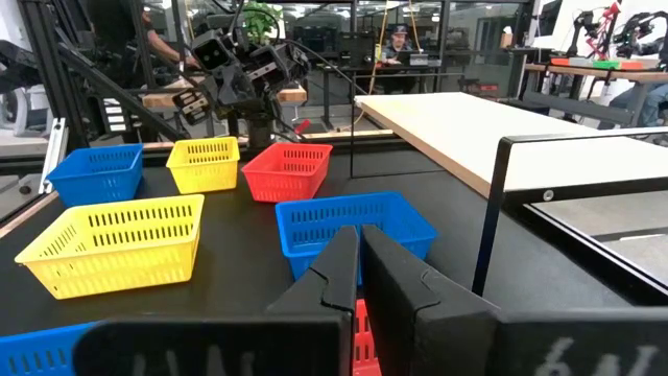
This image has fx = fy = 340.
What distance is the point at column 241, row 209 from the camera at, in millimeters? It's roughly 514 millimeters from the lens.
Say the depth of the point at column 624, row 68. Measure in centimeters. Roughly 257.5 centimeters.
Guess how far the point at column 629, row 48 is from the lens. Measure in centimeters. The point at column 629, row 48 sits about 275.4 centimeters away.
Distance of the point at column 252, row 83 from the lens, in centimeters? Somewhere near 54.9 centimeters.
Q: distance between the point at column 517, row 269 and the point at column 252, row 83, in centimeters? Roughly 45.6 centimeters.
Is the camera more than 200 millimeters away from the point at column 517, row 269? Yes.
